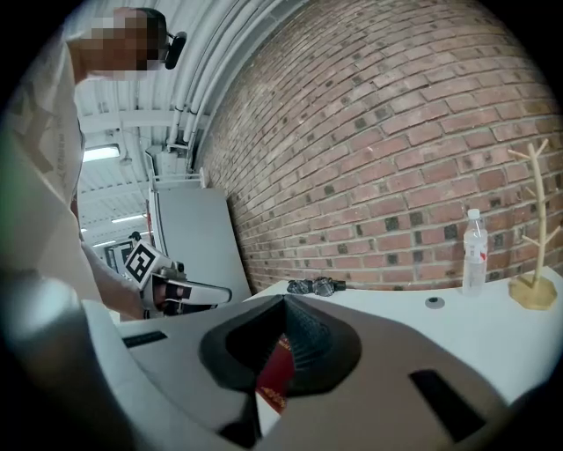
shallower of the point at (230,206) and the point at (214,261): the point at (214,261)
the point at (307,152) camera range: 51 cm
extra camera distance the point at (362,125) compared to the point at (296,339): 26 cm
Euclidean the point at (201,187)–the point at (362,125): 170 cm
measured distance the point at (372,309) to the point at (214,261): 95 cm
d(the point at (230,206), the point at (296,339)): 120 cm
